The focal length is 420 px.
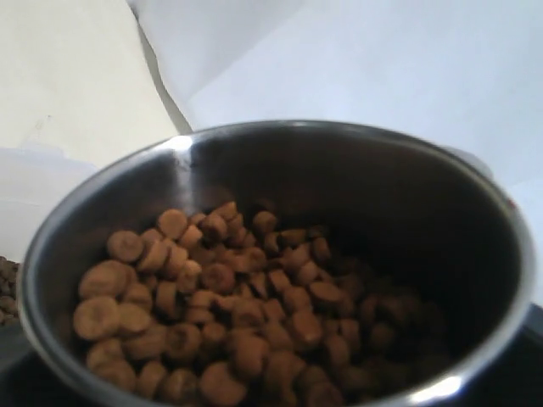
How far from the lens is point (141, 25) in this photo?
517 mm

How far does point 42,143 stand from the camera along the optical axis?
0.369m

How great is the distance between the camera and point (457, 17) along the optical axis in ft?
0.977

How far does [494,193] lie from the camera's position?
0.087 metres

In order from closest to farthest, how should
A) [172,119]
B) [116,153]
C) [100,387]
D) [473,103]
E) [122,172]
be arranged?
[100,387] → [122,172] → [473,103] → [116,153] → [172,119]

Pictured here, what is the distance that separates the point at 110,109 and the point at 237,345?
0.418 m

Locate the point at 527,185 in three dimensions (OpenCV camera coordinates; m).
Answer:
(0.181, -0.001, 0.299)

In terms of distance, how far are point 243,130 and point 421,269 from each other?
60 millimetres

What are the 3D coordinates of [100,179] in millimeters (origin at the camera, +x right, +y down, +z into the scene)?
(-40, -2, 98)

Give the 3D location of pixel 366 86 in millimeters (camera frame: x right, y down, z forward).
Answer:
(80, -84, 351)

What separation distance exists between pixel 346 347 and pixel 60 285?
5.6cm

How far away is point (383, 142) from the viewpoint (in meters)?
0.109

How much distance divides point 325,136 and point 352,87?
0.851ft

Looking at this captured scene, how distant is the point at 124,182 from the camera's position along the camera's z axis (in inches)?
4.05

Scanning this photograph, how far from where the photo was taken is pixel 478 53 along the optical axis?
0.971 feet

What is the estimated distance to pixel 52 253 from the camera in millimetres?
82

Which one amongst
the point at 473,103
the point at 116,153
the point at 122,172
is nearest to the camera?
the point at 122,172

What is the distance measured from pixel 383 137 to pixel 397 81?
0.248m

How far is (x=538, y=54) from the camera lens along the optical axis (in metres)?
0.275

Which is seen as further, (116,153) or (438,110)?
(116,153)

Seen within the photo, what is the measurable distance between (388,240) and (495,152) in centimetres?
23.5

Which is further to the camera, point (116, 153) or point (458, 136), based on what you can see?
point (116, 153)

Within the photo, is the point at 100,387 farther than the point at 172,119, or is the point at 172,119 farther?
the point at 172,119
